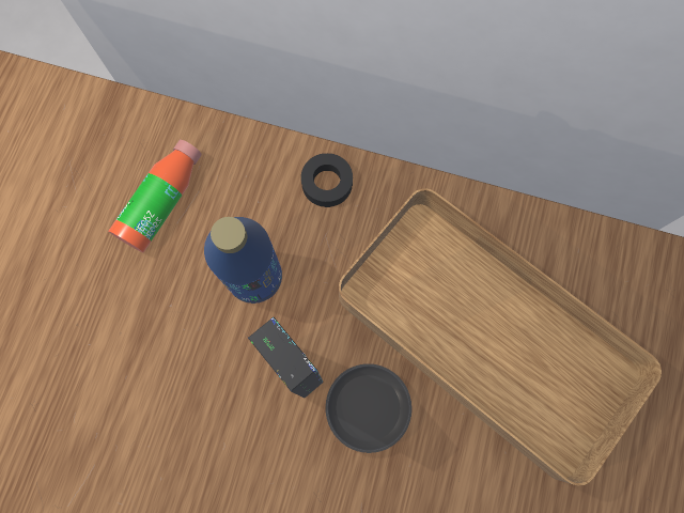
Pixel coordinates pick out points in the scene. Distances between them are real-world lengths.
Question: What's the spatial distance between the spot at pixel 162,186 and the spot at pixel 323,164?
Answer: 182 millimetres

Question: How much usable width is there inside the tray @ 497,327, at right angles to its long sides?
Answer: 153 millimetres

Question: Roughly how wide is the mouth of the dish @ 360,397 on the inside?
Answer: 87 millimetres

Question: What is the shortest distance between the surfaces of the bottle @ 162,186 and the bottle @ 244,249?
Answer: 85 millimetres

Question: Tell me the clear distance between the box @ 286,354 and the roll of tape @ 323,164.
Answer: 163 millimetres

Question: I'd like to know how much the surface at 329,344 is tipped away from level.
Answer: 0°

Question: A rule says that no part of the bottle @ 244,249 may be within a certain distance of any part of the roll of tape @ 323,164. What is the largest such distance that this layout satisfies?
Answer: 78 millimetres

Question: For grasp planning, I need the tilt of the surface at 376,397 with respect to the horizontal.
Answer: 0°

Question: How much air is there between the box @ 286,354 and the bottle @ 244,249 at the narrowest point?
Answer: 56 millimetres

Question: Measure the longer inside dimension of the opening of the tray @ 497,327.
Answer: 313 millimetres

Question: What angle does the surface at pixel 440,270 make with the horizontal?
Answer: 0°

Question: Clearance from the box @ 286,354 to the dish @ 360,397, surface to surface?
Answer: 10 millimetres

